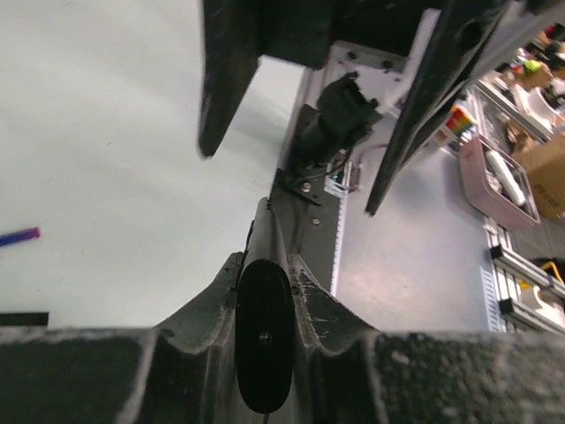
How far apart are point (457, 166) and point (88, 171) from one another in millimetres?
793

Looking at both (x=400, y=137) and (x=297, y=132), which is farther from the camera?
(x=297, y=132)

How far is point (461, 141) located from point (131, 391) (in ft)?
3.470

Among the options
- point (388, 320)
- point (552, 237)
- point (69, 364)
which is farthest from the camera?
point (552, 237)

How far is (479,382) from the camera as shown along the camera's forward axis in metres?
0.032

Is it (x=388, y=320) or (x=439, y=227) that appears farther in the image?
(x=439, y=227)

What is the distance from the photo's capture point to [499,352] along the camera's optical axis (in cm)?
3.4

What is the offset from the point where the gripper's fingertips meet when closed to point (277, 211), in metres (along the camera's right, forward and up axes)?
(-0.001, 0.385, 0.020)

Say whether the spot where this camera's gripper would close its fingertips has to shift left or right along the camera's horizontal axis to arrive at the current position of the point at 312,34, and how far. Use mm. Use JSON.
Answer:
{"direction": "right", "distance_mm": 21}

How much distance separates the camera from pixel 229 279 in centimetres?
11.2

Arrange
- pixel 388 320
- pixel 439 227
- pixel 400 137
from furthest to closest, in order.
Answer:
pixel 439 227 → pixel 388 320 → pixel 400 137

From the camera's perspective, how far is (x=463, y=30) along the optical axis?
0.476 feet

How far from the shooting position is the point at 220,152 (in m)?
0.531

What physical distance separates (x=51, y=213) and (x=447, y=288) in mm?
605

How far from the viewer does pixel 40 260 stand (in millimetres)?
351

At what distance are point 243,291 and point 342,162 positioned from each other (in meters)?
0.512

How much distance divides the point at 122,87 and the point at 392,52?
0.405 m

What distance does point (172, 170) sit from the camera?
0.476m

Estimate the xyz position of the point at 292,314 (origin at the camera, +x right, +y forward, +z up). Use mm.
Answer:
(2, 90, -24)

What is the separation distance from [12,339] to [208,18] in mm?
170

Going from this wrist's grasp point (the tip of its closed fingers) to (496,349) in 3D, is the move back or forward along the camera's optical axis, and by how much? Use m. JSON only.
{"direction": "back", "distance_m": 0.115}

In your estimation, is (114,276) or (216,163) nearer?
(114,276)

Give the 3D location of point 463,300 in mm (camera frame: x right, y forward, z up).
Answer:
(315, 669, -155)

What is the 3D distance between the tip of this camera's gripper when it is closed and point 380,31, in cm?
13.2

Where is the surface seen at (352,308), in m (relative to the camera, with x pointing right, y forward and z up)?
(0.097, 0.527, -0.133)

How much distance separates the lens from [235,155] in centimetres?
54.4

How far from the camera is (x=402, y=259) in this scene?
0.632 m
